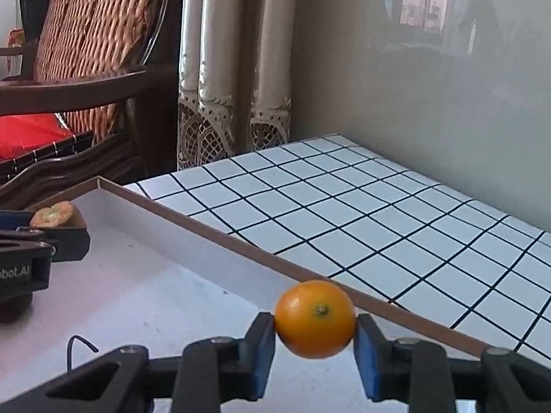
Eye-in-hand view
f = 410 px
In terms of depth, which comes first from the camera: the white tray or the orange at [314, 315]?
orange
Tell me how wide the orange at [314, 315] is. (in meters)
0.027
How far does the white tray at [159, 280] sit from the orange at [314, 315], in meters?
0.187
